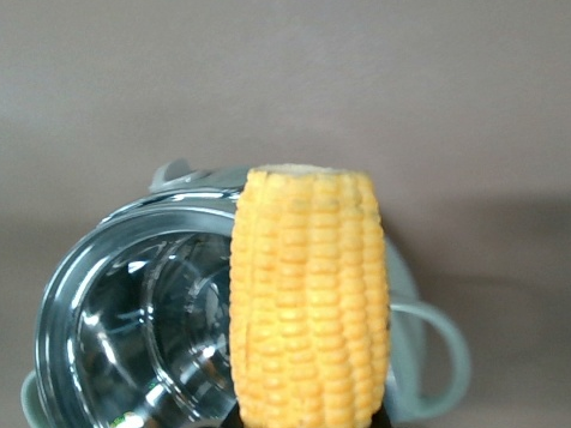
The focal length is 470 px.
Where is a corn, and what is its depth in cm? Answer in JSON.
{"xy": [310, 318], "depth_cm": 11.5}
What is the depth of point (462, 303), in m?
0.369
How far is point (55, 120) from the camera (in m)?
0.413
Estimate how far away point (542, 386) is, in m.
0.370
